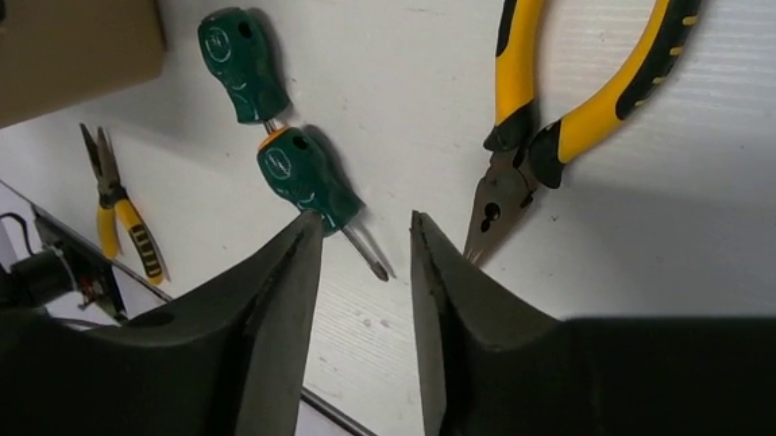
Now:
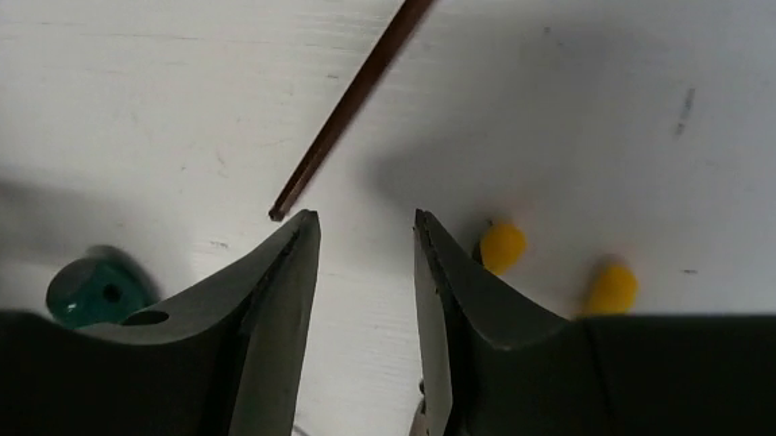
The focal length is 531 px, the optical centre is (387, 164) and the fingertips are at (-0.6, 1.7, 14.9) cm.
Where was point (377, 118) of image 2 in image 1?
out of view
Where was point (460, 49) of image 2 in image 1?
out of view
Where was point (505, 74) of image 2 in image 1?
out of view
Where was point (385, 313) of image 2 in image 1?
[462, 60]
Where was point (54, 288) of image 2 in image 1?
[205, 18]
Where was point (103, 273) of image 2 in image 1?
[241, 14]
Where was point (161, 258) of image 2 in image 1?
[290, 13]
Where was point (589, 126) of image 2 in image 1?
out of view
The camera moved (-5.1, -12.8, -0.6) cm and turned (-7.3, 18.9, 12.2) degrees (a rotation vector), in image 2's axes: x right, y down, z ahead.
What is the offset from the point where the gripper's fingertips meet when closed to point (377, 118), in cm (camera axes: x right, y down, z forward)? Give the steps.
In image 1: out of view, so can't triangulate
Estimated depth: about 16.1 cm
Right of the camera = (x - centre x) * depth / focal length = (377 - 387) * 16.1 / 531 = -0.3 cm
Down from the camera = (y - centre y) * depth / focal length = (118 - 164) * 16.1 / 531 = -1.4 cm
Offset = (right, down, depth) - fingertips = (-0.3, -1.4, 16.1) - (-0.6, 1.7, 14.9) = (0.3, -3.1, 1.2) cm
Is that point where the fingertips would close? no
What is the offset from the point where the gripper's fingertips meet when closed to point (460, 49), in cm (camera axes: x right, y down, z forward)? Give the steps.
In image 1: out of view, so can't triangulate
Estimated depth: about 14.2 cm
Right of the camera = (x - centre x) * depth / focal length = (460 - 387) * 14.2 / 531 = 2.0 cm
Down from the camera = (y - centre y) * depth / focal length = (49 - 164) * 14.2 / 531 = -3.1 cm
Offset = (right, down, depth) - fingertips = (2.0, -3.1, 14.2) - (-0.6, 1.7, 14.9) = (2.6, -4.8, -0.7) cm
Is that point where the fingertips would close? no
